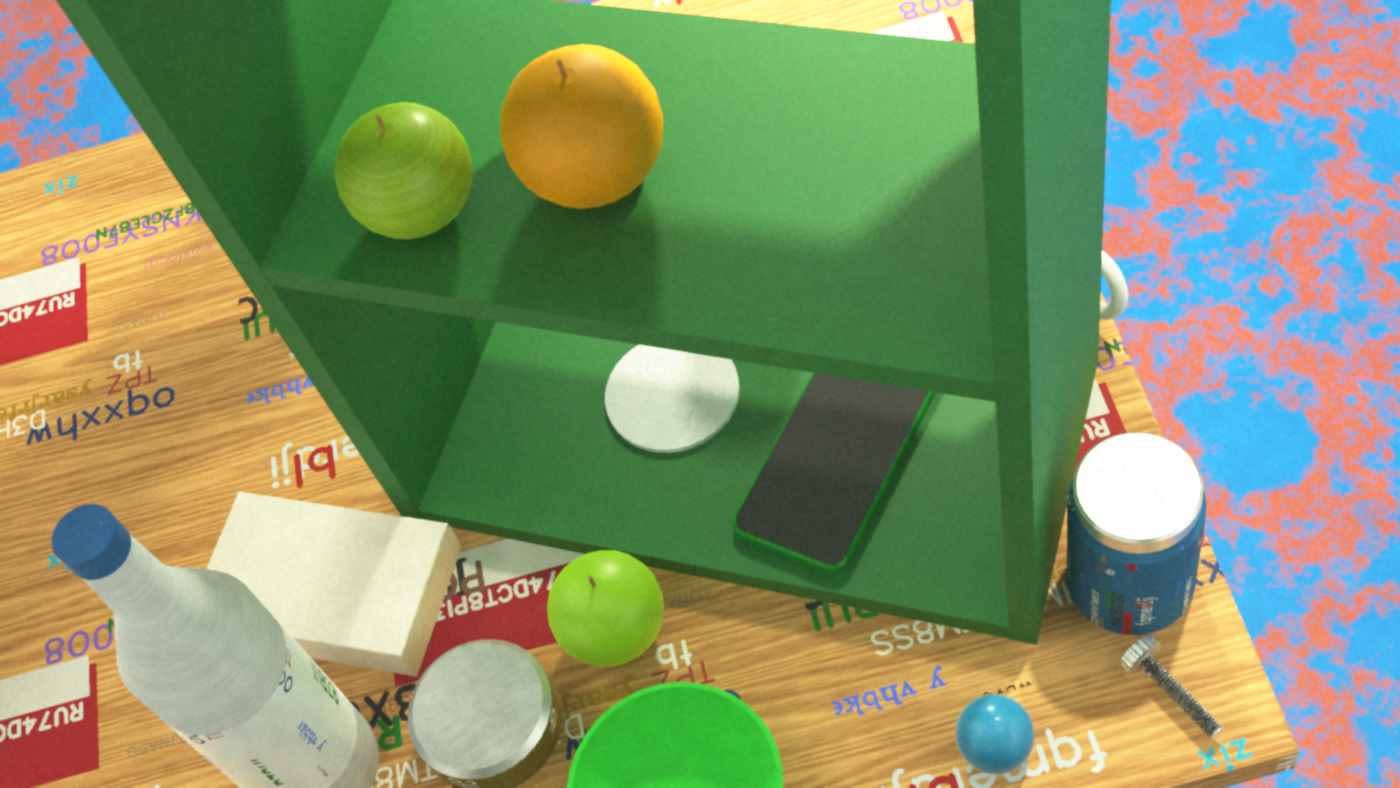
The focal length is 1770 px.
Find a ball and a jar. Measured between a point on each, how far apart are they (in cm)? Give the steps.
Ball: at (995, 734), depth ≈ 94.3 cm
Jar: at (1134, 533), depth ≈ 90.8 cm
Difference across the image ≈ 12.8 cm
Depth difference = 94.3 - 90.8 = 3.5 cm
Straight-line distance = √(difference across the image² + depth difference²) = √(12.8² + 3.5²) = 13.3 cm
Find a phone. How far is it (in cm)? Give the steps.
Location: (830, 469)
Opposite edges: (778, 434), (886, 489)
Apparent size = √((886 - 778)² + (489 - 434)²) = 121 px
Physical size ≈ 7.6 cm
Distance = focal length × physical size / apparent size = 1770 × 7.6 / 121 = 111.2 cm
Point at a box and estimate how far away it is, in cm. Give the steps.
Location: (342, 577)
Opposite edges: (210, 560), (441, 601)
Apparent size = √((441 - 210)² + (601 - 560)²) = 235 px
Physical size ≈ 14.9 cm
Distance = focal length × physical size / apparent size = 1770 × 14.9 / 235 = 112.2 cm
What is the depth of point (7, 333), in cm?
126.5
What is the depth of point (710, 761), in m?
1.001
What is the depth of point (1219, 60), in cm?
232.1
